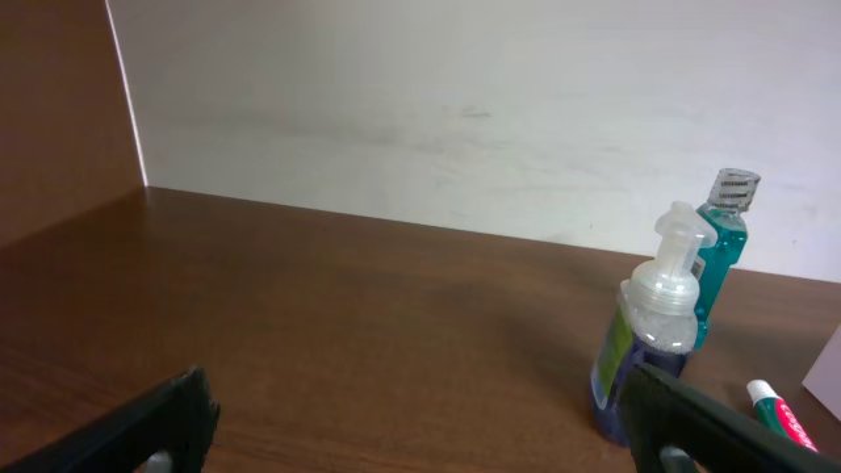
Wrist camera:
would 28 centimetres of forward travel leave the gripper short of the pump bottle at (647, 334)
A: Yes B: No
B
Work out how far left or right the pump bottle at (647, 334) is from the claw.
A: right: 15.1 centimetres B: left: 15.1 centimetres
A
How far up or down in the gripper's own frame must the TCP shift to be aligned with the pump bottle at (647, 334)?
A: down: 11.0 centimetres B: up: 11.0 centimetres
A
